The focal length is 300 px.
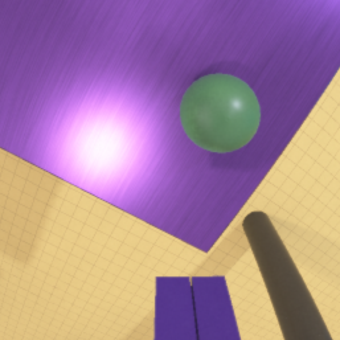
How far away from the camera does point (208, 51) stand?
0.513 ft

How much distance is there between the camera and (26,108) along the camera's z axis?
0.542ft

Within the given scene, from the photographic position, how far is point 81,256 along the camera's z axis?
0.953m

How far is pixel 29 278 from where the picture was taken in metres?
0.990

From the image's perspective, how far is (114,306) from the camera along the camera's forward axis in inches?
40.48

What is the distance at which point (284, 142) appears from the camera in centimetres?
17.2

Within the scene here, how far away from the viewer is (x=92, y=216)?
35.61 inches

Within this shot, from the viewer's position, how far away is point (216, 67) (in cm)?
15.9
